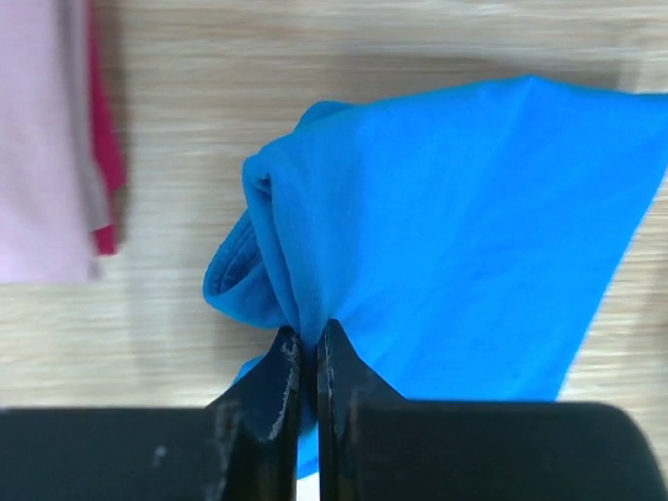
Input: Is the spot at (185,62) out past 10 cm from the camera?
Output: Yes
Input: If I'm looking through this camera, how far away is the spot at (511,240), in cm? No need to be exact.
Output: 24 cm
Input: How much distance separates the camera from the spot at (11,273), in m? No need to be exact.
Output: 0.21 m
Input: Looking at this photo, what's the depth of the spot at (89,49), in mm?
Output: 183 mm
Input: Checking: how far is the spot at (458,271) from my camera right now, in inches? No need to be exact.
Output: 9 in
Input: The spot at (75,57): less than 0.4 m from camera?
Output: Yes
